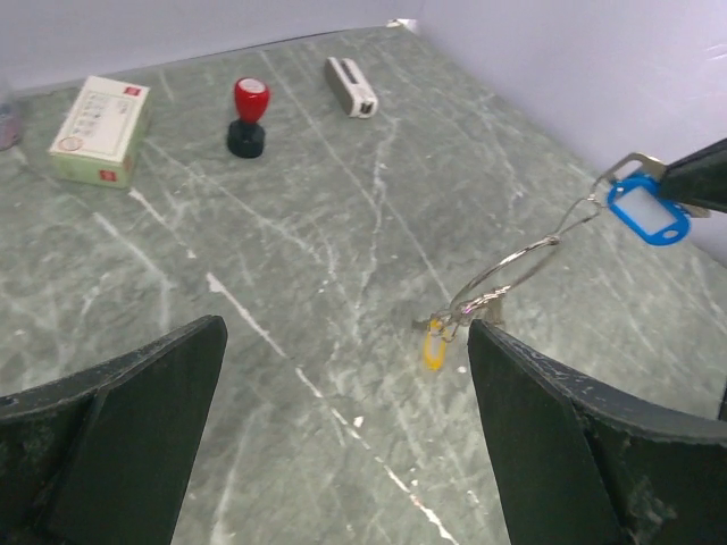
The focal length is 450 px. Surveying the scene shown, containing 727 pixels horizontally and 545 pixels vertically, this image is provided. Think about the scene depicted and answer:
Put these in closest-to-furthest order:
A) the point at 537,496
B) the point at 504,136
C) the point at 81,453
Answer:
the point at 81,453 → the point at 537,496 → the point at 504,136

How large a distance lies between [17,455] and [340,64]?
62.0 cm

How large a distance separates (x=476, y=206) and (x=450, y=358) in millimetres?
226

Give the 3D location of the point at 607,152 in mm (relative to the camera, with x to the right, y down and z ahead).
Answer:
(404, -203, 728)

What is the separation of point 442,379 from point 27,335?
316 mm

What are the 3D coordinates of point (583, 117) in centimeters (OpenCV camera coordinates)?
(36.4, -26.1, 72.7)

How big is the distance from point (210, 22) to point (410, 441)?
0.548 meters

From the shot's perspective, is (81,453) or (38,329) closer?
(81,453)

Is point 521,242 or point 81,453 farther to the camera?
point 521,242

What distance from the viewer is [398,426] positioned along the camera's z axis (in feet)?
1.144

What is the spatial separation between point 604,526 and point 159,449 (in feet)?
0.302

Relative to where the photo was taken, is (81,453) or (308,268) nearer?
(81,453)

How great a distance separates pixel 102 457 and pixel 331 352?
0.955ft

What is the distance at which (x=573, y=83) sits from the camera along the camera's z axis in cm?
71.5

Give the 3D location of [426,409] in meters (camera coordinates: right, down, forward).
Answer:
(0.053, 0.109, 0.364)

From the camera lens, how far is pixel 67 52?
0.465 m

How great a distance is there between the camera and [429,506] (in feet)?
1.048

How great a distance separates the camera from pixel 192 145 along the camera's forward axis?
0.462 metres

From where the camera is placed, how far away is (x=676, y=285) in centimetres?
57.7

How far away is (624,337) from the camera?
486 mm

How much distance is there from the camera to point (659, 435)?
0.060m

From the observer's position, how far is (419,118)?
24.71 inches

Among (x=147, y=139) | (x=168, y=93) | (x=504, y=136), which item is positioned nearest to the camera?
(x=147, y=139)
